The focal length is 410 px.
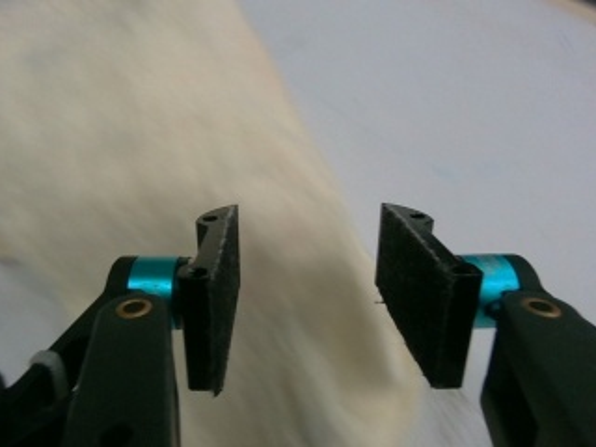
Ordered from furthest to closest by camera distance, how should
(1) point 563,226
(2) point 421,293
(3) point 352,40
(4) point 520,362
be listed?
(3) point 352,40 → (1) point 563,226 → (2) point 421,293 → (4) point 520,362

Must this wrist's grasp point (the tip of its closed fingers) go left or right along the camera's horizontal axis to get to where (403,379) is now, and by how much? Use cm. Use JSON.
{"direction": "right", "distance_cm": 3.9}

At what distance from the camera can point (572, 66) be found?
0.954 feet

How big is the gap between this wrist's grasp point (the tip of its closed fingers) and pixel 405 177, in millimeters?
124

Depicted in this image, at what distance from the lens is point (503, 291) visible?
0.257 ft

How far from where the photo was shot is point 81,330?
6.3 cm

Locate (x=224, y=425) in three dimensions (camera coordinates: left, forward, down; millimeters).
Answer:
(26, 141, 71)

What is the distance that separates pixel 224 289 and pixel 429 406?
0.111 meters

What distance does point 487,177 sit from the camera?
224 mm

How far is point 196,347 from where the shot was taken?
7.4 centimetres

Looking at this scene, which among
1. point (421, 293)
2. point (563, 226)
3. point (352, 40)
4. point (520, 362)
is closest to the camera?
point (520, 362)

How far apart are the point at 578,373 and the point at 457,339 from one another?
0.073 feet

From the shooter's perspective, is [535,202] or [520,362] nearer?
[520,362]

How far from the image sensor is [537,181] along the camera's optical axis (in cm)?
22.7

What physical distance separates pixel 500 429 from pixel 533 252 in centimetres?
15.5

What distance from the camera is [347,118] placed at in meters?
0.237

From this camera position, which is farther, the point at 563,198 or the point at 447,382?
the point at 563,198

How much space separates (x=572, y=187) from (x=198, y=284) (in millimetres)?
229

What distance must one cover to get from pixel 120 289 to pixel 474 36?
31.0 centimetres

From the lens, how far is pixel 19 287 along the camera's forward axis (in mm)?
151

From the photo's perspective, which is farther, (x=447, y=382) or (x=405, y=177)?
(x=405, y=177)

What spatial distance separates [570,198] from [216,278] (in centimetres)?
21.7

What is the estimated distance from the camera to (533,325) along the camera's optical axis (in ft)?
0.218

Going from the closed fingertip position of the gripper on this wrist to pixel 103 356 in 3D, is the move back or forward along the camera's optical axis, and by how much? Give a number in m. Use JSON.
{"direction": "back", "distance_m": 0.059}

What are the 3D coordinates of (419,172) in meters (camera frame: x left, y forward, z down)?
(-0.065, 0.222, -0.027)

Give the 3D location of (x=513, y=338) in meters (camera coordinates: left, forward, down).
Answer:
(-0.034, 0.066, 0.018)

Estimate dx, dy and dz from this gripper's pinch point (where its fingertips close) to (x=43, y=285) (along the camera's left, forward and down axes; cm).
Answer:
(10.2, 4.1, 1.9)
